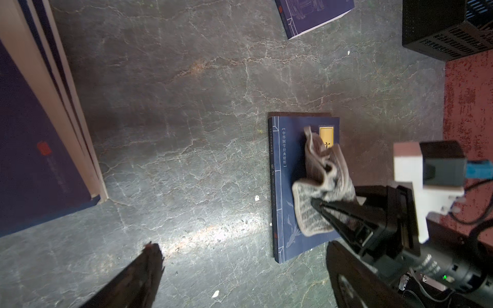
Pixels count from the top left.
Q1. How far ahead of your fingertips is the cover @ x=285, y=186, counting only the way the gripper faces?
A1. 5.1in

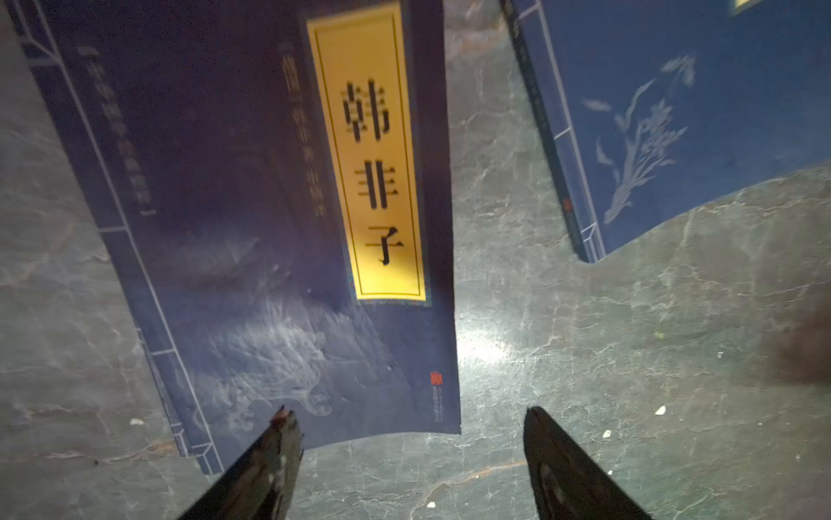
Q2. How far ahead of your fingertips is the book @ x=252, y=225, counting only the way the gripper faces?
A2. 2.1in

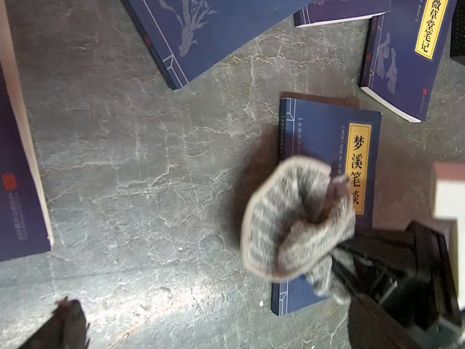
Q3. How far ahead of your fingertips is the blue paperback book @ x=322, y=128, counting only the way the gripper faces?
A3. 8.0in

